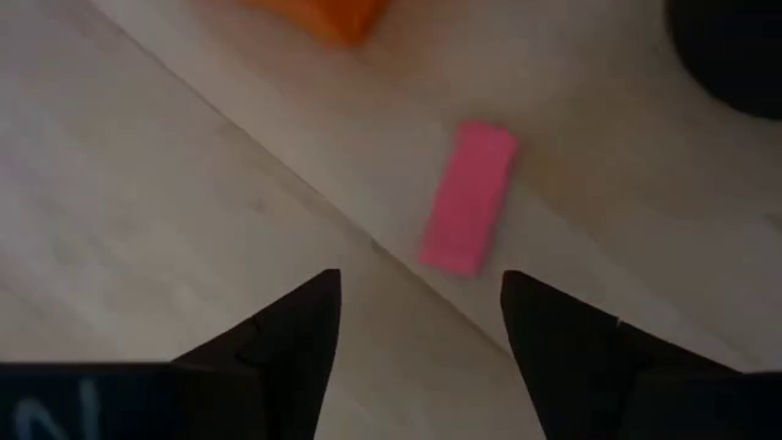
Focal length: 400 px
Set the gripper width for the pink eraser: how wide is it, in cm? 2.2
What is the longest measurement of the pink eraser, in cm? 5.3
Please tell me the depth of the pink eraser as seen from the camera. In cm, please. 13.8
